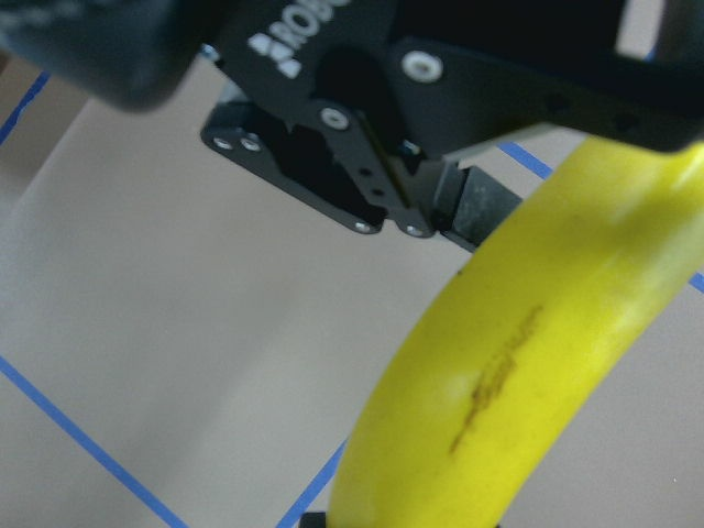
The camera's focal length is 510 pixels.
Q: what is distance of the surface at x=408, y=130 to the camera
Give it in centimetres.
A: The distance between the lens and the surface at x=408, y=130 is 11cm.
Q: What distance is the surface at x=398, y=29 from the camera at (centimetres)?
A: Looking through the camera, the surface at x=398, y=29 is about 8cm away.
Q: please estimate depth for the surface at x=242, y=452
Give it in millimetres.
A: The surface at x=242, y=452 has a depth from the camera of 404mm.
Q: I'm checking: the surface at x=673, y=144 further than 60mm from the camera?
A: Yes
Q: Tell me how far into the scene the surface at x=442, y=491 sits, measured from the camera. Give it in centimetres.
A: The surface at x=442, y=491 lies at roughly 12cm from the camera.
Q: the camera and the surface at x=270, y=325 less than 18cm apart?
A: No
